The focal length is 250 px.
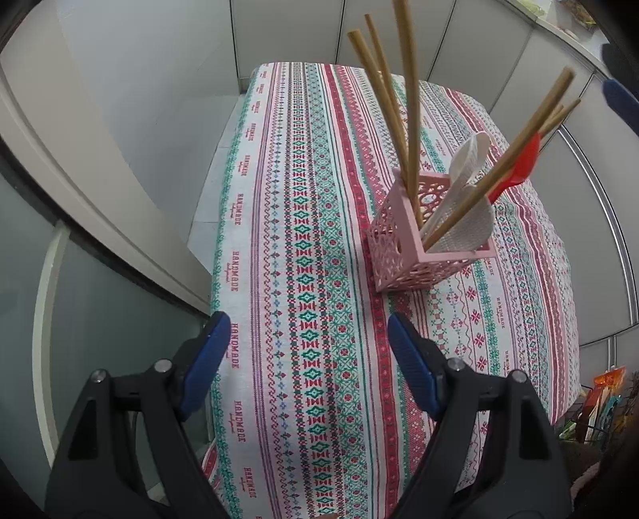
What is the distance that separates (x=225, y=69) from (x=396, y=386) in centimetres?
94.9

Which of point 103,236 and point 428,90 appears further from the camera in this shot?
point 428,90

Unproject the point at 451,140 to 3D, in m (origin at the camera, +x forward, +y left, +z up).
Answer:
(0.364, -0.263, 0.209)

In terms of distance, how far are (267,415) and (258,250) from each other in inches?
6.20

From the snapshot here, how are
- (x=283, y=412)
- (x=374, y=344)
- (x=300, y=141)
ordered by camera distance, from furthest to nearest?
(x=300, y=141) > (x=374, y=344) > (x=283, y=412)

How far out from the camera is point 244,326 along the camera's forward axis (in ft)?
0.685

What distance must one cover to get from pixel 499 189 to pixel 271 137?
286 mm

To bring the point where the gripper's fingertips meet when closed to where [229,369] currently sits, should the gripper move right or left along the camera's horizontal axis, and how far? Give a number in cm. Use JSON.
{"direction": "left", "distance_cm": 7.0}

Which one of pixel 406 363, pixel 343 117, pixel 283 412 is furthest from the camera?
pixel 343 117

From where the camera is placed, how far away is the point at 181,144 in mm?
478

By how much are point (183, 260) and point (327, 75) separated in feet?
1.476

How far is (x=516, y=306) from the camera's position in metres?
0.241

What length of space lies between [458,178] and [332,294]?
0.150m

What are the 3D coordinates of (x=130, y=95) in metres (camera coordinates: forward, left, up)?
(0.253, 0.289, 0.255)

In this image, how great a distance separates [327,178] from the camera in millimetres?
289

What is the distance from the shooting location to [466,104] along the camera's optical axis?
0.450 metres

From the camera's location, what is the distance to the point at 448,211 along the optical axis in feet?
0.521

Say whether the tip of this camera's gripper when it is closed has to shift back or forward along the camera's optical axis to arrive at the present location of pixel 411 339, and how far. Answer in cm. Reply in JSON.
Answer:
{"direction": "back", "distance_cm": 4.3}

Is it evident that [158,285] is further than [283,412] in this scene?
Yes

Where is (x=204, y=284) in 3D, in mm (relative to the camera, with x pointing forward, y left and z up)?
(392, 180, -53)

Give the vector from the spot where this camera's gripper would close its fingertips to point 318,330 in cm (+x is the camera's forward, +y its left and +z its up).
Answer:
(8.4, -0.8, -3.5)

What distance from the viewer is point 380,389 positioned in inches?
7.69

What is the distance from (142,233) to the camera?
204mm

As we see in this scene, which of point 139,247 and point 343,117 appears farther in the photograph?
point 343,117

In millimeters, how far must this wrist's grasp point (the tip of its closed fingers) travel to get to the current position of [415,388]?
70

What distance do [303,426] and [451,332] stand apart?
17.8cm

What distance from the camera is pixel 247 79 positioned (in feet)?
2.608
